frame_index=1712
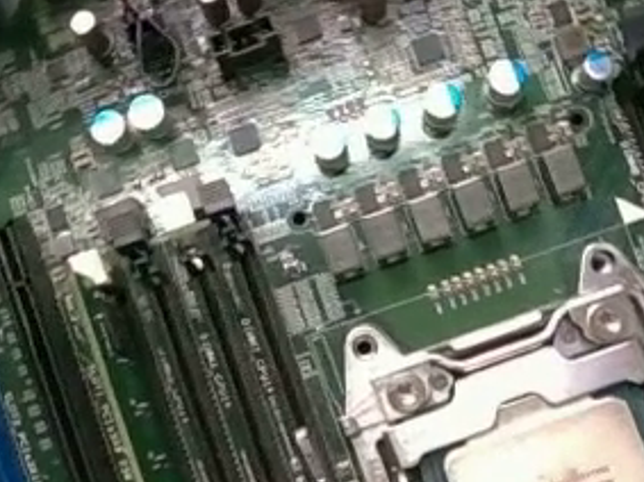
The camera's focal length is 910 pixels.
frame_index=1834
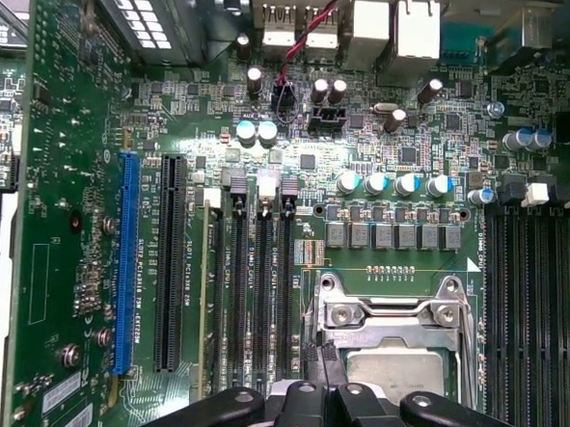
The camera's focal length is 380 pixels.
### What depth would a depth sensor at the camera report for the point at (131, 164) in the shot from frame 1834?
About 15.8 centimeters

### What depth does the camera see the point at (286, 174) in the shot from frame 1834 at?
About 17.0 centimeters

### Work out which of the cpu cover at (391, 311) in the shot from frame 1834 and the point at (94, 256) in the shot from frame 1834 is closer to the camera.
The point at (94, 256) in the shot from frame 1834

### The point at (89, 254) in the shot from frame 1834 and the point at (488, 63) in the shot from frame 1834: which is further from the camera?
The point at (488, 63) in the shot from frame 1834

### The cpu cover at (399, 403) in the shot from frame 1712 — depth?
About 19.2 centimeters

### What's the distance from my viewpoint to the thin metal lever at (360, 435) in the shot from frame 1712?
About 19.7 centimeters

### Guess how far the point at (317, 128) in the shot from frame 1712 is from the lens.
About 20.1 centimeters

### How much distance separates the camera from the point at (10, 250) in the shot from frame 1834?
About 9.4 centimeters

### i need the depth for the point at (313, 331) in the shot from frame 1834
About 16.2 centimeters

